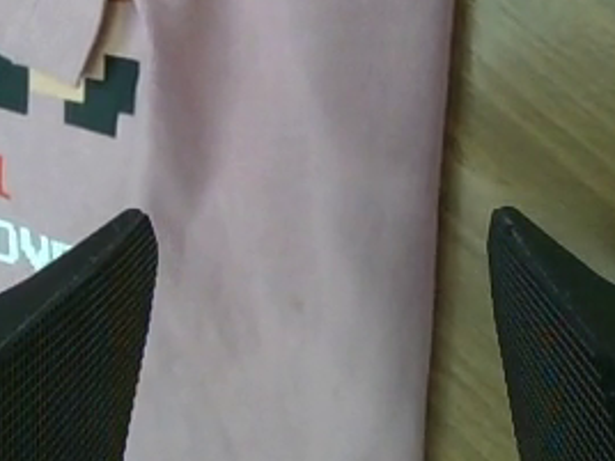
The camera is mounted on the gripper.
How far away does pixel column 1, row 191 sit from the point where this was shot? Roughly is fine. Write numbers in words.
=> Twenty-seven centimetres
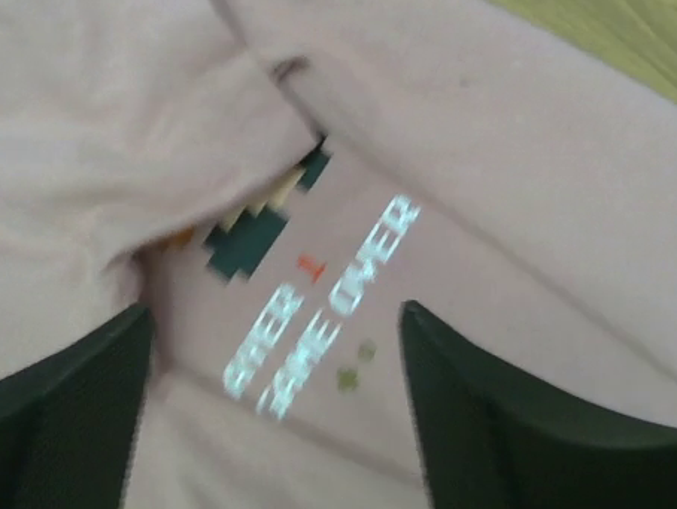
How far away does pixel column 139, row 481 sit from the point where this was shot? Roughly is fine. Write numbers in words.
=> Twenty-seven centimetres
